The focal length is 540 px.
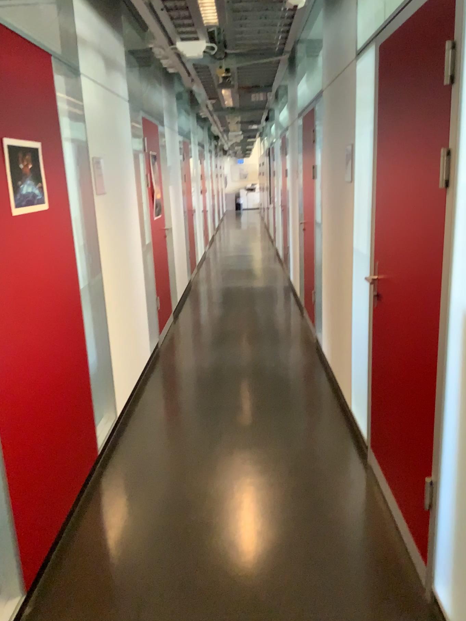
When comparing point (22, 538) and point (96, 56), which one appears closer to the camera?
point (22, 538)

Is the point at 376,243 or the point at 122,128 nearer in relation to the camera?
the point at 376,243

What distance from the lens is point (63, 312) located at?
261cm

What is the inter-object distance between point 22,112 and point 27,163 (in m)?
0.20

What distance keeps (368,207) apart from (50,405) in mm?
1870

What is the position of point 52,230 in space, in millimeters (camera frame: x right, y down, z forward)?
(-810, -360, 2441)

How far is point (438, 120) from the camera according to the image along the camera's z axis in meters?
1.72

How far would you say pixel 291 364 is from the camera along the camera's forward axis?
4590 mm

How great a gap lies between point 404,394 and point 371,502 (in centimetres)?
65

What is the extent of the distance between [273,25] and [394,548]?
282cm

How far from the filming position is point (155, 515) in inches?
102

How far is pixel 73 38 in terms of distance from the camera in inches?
118

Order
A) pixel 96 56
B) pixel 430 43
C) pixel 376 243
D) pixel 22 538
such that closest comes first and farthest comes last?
pixel 430 43
pixel 22 538
pixel 376 243
pixel 96 56

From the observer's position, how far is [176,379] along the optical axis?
436 centimetres

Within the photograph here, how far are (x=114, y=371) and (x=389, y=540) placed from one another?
6.50 feet

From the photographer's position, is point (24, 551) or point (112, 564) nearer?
point (24, 551)

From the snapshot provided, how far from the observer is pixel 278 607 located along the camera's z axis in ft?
6.60

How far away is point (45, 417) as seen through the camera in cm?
230

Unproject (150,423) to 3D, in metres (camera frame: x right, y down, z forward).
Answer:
(-0.54, 0.74, 3.58)

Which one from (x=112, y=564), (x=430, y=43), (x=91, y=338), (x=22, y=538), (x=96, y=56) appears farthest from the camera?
(x=96, y=56)

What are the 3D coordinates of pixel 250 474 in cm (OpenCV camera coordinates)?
(9, 88, 291)

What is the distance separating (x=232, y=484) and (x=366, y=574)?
2.83ft

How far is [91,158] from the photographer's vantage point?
331cm
